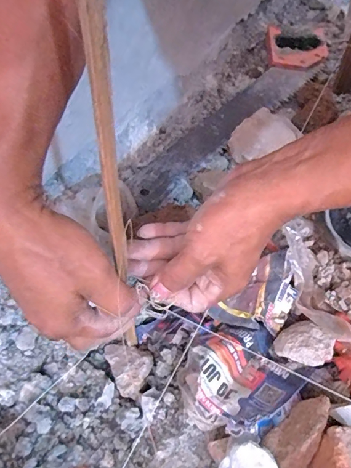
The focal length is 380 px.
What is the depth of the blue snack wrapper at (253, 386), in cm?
29.3
